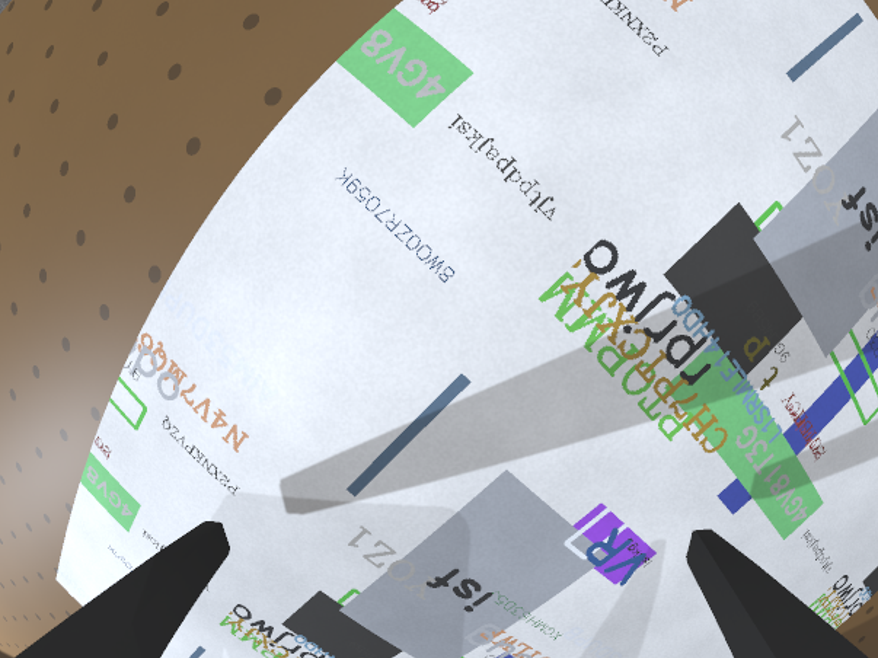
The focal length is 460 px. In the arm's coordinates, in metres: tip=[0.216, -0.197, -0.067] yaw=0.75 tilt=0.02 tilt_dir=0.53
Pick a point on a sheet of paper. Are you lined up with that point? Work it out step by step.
Sheet of paper: pixel (551, 376)
Where the gripper would land: (449, 522)
Error right in the image ≈ 0.020 m
Error up in the image ≈ 0.032 m
Image right, in the arm's axes = (cos(yaw), sin(yaw)) = (cos(0.75), sin(0.75)) = (0.732, 0.682)
Image up, in the arm's axes = (-sin(yaw), cos(yaw)) = (-0.682, 0.732)
Move = error right × image right + error up × image up = 0.020 × (0.732, 0.682) + 0.032 × (-0.682, 0.732) = (-0.007, 0.037) m
New position = tip + move = (0.216, -0.197) + (-0.007, 0.037) = (0.209, -0.160) m
Length of the move = √((-0.007)² + 0.037²) = 0.038 m
Lined up (within 0.02 m)? 0.038 ≥ 0.02, so no
